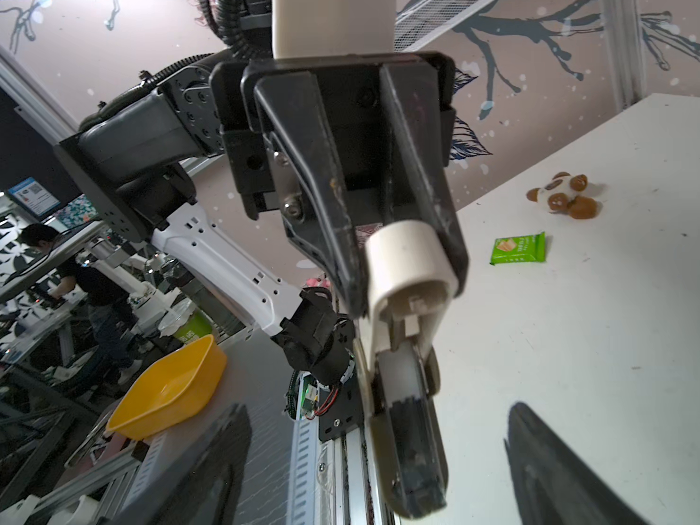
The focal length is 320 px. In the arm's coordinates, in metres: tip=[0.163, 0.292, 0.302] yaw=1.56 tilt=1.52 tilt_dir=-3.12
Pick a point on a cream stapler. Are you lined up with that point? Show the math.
Cream stapler: at (406, 267)
Spot straight below the gripper: (420, 474)
Gap right in the picture ≈ 0.029 m (measured parallel to the ground, though from here the point appears left of the landing spot)
Gap up in the picture ≈ 0.002 m
Picture right, in the arm's axes = (cos(yaw), sin(yaw)) = (cos(1.56), sin(1.56)) = (0.011, 1.000)
Picture up, in the arm's axes = (-sin(yaw), cos(yaw)) = (-1.000, 0.011)
Move = gap right · picture right + gap up · picture up = 0.029 · (0.011, 1.000) + 0.002 · (-1.000, 0.011) = (-0.002, 0.029) m
New position = tip + move = (0.163, 0.292) + (-0.002, 0.029) = (0.161, 0.321) m
Distance to move = √((-0.002)² + 0.029²) = 0.029 m
Lined up (within 0.02 m)? 0.029 ≥ 0.02, so no
